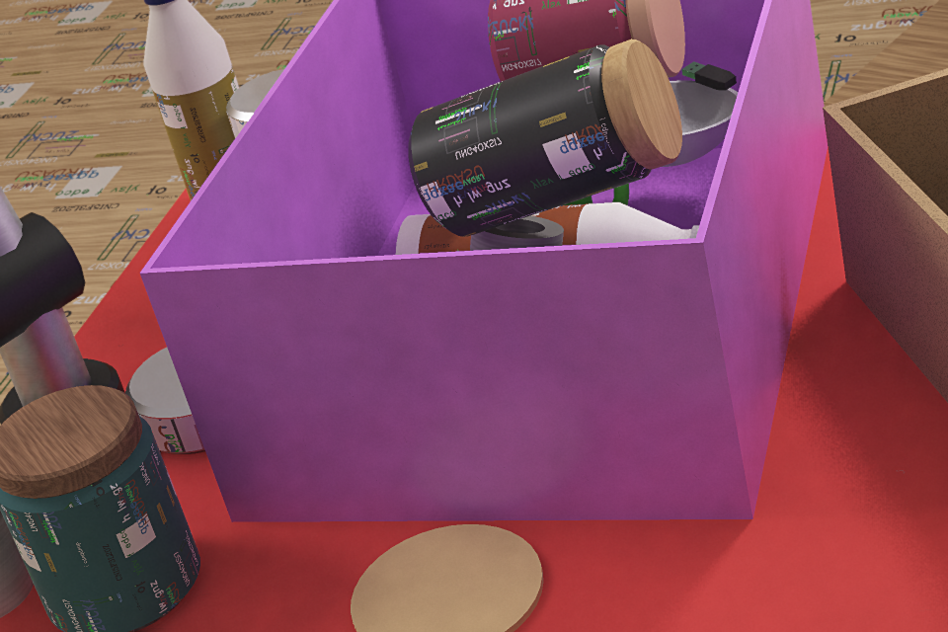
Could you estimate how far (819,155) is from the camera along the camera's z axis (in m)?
1.24

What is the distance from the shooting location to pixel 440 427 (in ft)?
3.25

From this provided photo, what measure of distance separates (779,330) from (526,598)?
23.3 centimetres

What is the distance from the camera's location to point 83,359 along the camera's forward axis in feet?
3.80

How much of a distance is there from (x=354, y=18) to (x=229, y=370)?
0.35 meters

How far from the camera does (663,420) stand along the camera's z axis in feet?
3.12

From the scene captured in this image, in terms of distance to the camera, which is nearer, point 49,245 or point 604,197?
point 49,245

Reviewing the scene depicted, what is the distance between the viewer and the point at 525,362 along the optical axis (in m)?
0.95

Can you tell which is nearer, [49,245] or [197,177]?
[49,245]

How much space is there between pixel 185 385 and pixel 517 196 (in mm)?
209

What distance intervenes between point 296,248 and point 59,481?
266 millimetres

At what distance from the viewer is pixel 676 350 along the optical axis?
0.93 metres

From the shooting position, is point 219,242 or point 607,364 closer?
point 607,364

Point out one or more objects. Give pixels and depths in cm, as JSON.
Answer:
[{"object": "plug", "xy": [710, 76], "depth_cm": 121.7}, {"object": "jar", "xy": [545, 138], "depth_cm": 100.6}]

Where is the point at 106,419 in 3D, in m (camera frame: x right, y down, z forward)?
(-0.192, 0.054, 0.980)

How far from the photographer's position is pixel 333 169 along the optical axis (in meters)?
1.22

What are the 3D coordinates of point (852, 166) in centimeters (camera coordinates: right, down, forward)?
(21.3, -8.4, 105.6)

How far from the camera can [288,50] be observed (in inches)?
144.63
